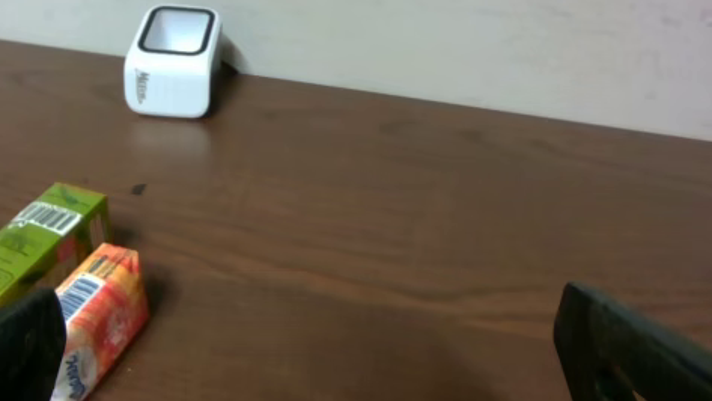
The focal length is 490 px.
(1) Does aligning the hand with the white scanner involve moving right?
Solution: No.
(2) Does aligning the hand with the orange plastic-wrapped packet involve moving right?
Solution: No.
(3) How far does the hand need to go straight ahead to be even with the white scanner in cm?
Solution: Something like 40.4cm.
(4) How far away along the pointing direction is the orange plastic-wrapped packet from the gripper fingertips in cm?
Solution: Something like 11.8cm.
